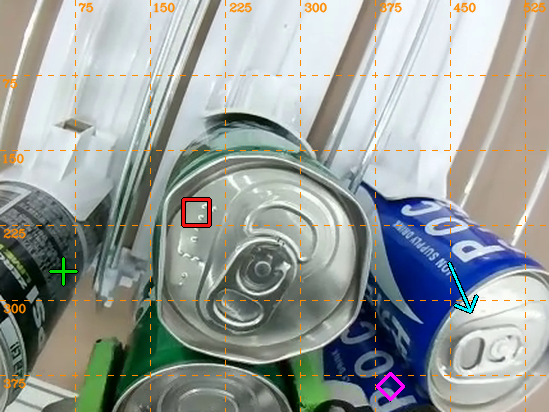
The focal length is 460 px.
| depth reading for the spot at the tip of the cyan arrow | 0.114 meters. |
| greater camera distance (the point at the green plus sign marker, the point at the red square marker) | The point at the green plus sign marker. |
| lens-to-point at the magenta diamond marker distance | 0.144 meters. |
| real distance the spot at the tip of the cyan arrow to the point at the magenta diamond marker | 0.046 meters. |
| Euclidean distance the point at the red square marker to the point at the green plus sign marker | 0.072 meters. |
